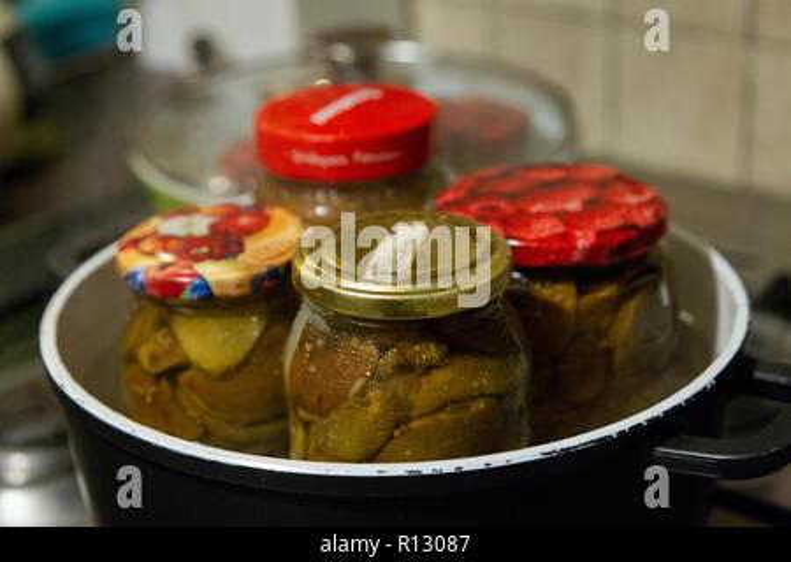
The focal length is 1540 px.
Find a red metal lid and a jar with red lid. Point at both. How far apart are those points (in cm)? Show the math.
Red metal lid: pixel (563, 213), depth ≈ 54.7 cm
Jar with red lid: pixel (580, 285), depth ≈ 54.0 cm
Difference across the image ≈ 2.6 cm
Depth difference = 54.7 - 54.0 = 0.7 cm
Straight-line distance = √(difference across the image² + depth difference²) = √(2.6² + 0.7²) = 2.7 cm
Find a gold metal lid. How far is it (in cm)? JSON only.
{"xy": [401, 266], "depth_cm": 49.1}
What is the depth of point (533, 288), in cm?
53.8
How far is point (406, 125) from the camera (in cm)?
56.0
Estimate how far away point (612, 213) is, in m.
0.543
